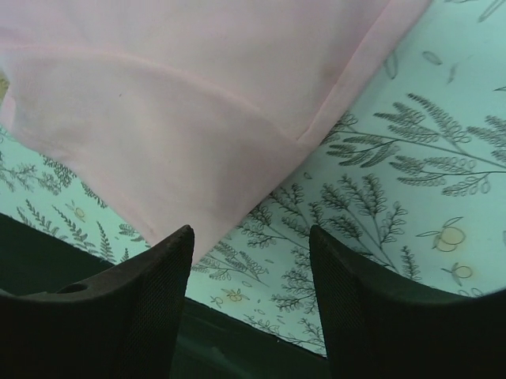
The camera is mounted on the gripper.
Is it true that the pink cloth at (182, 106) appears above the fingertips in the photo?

Yes.

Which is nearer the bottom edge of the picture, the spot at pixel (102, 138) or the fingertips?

The fingertips are closer to the bottom edge than the spot at pixel (102, 138).

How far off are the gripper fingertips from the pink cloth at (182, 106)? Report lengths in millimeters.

Looks like 72mm.

